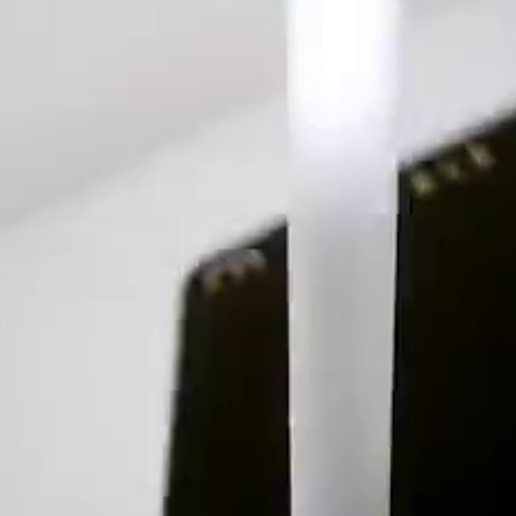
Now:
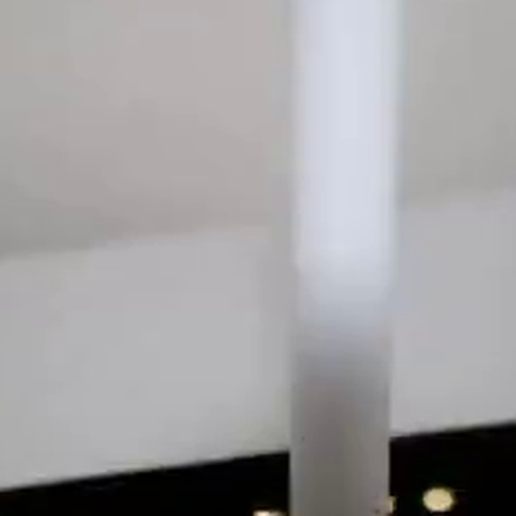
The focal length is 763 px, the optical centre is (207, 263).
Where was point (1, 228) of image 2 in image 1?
[160, 110]
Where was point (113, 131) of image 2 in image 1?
[219, 19]
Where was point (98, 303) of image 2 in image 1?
[242, 138]
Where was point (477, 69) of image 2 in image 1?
out of view
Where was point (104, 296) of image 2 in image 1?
[245, 132]
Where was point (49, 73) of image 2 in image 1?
out of view
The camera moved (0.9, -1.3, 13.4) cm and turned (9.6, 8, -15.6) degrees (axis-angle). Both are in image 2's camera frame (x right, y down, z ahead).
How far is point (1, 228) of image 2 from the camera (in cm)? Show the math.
Match in image 1: (160, 110)
Lens distortion: small
With the camera's turn undone = (160, 110) rotated by (-9.6, -8, 15.6) degrees = (80, 216)
Disparity in x = 80 - 1 = 79 px
Pixels from centre = 80 - 207 = -127 px
Depth = (focal length * move right - pixels from centre * move ahead) / disparity = (763 * 0.9 - (-127) * 13.4) / 79 = (686.7 - (-1701.8)) / 79 = 2388.5 / 79 = 30.2 cm
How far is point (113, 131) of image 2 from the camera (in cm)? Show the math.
Match in image 1: (219, 19)
Lens distortion: small
With the camera's turn undone = (219, 19) rotated by (-9.6, -8, 15.6) degrees = (161, 150)
Disparity in x = 161 - 113 = 48 px
Pixels from centre = 161 - 207 = -46 px
Depth = (focal length * move right - pixels from centre * move ahead) / disparity = (763 * 0.9 - (-46) * 13.4) / 48 = (686.7 - (-616.4)) / 48 = 1303.1 / 48 = 27.1 cm
